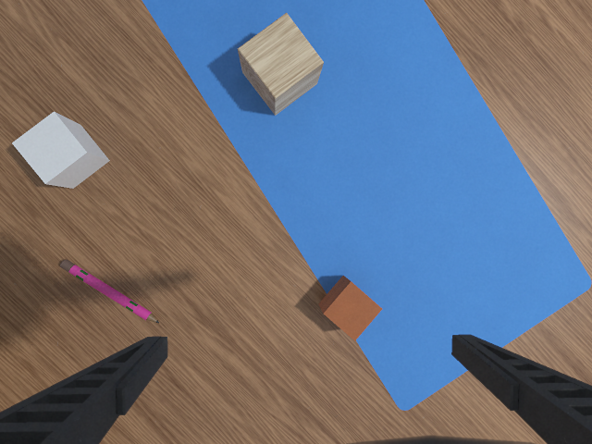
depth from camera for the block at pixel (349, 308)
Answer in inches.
Approx. 12.7 in
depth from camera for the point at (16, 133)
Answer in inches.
Approx. 13.4 in
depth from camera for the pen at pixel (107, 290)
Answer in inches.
Approx. 13.3 in
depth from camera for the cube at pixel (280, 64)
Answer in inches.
Approx. 12.0 in
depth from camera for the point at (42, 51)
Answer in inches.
Approx. 13.5 in
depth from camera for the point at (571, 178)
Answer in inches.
Approx. 14.6 in
